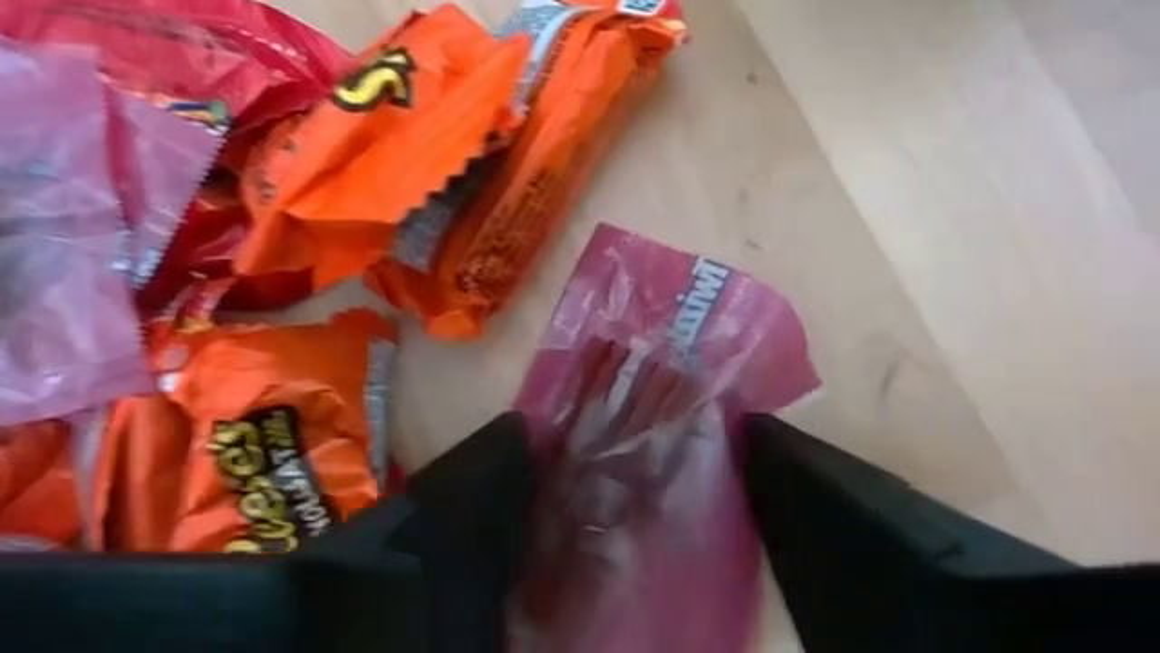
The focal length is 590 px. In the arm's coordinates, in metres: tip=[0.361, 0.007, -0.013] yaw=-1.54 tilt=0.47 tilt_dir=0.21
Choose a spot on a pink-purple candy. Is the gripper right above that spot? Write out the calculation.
Pink-purple candy: at (646, 427)
Where the gripper would land: (640, 431)
Gap right in the picture ≈ 0.001 m
Gap up in the picture ≈ 0.001 m
Picture right, in the arm's axes = (cos(yaw), sin(yaw)) = (cos(-1.54), sin(-1.54)) = (0.031, -1.000)
Picture up, in the arm's axes = (-sin(yaw), cos(yaw)) = (1.000, 0.031)
Move = gap right * picture right + gap up * picture up = 0.001 * (0.031, -1.000) + 0.001 * (1.000, 0.031) = (0.001, -0.001) m
Goal = tip + move = (0.361, 0.007) + (0.001, -0.001) = (0.362, 0.006) m
Distance to move = sqrt(0.001^2 + (-0.001)^2) = 0.001 m
Lined up (within 0.02 m)? 0.001 < 0.02, so yes
